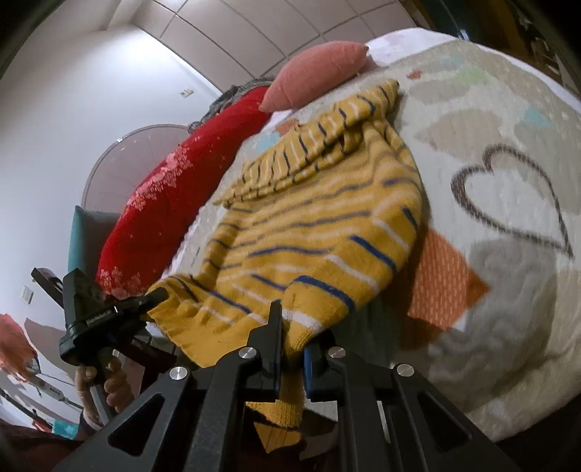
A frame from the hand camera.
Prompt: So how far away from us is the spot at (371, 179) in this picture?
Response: 21.5 centimetres

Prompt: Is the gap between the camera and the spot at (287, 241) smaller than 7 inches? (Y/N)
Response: N

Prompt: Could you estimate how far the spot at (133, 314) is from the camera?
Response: 23.2 centimetres

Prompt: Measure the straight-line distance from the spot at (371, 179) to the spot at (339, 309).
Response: 16.5 centimetres

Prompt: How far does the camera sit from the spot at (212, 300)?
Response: 27.0 centimetres

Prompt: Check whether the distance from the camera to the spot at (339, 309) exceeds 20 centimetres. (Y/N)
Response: N

